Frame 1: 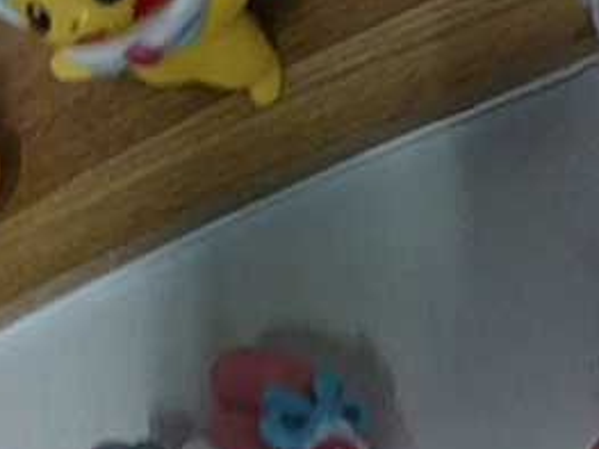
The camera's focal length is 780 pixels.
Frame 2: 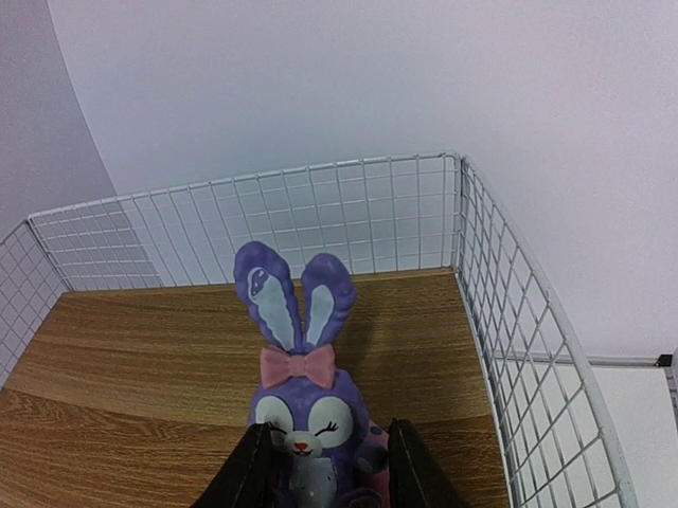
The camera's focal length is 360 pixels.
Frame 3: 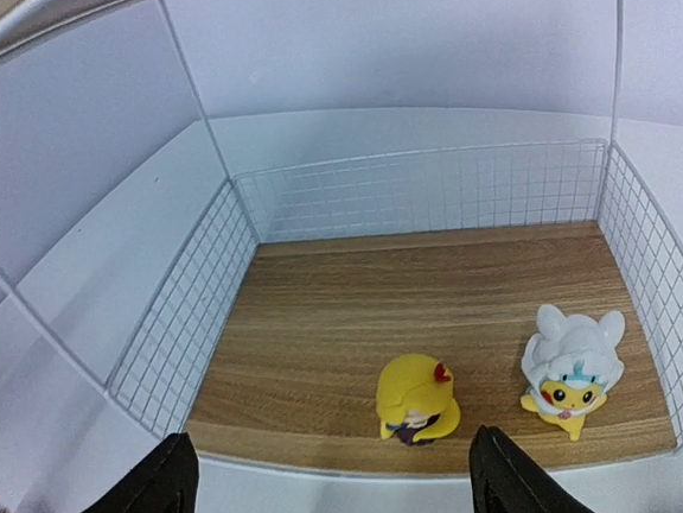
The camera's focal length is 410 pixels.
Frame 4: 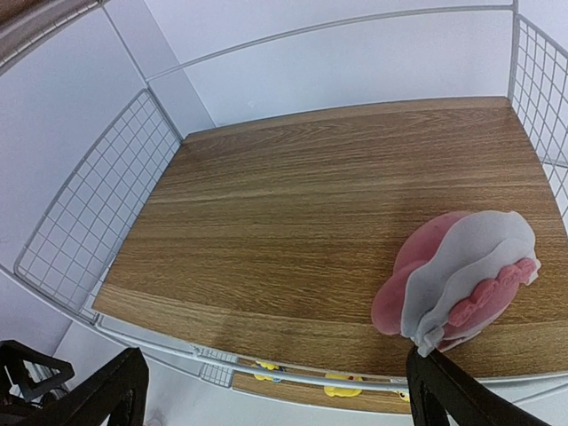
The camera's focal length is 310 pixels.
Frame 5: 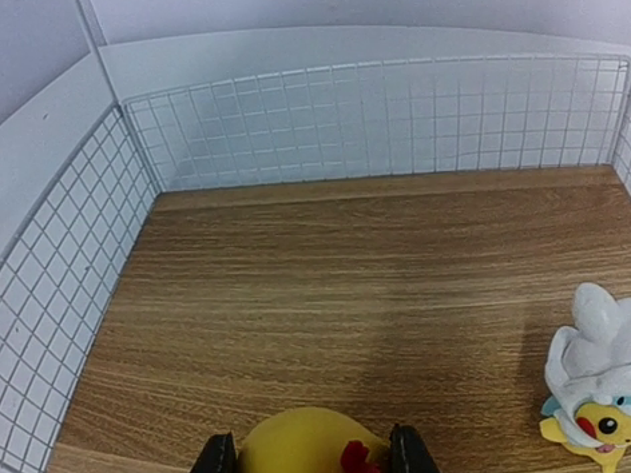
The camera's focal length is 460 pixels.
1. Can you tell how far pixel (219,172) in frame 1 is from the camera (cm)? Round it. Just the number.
15
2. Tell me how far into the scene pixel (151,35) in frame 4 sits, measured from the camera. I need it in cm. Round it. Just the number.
59
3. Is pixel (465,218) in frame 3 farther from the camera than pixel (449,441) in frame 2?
Yes
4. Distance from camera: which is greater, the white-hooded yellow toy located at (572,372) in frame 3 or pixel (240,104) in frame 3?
pixel (240,104) in frame 3
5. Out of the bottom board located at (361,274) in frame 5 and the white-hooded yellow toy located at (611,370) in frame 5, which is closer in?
white-hooded yellow toy
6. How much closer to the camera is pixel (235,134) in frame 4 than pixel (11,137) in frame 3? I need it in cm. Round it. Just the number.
16
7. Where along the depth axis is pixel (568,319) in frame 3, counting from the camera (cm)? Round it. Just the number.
16
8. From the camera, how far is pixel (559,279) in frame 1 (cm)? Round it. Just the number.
13
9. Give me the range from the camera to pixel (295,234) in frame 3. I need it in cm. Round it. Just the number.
36
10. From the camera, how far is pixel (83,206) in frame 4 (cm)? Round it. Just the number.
19
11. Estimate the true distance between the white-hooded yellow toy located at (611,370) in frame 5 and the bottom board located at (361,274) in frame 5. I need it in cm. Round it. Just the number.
13
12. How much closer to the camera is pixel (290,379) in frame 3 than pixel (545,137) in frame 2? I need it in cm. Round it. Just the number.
12
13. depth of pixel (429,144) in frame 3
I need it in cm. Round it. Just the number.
44
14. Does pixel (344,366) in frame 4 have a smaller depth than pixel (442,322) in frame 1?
Yes
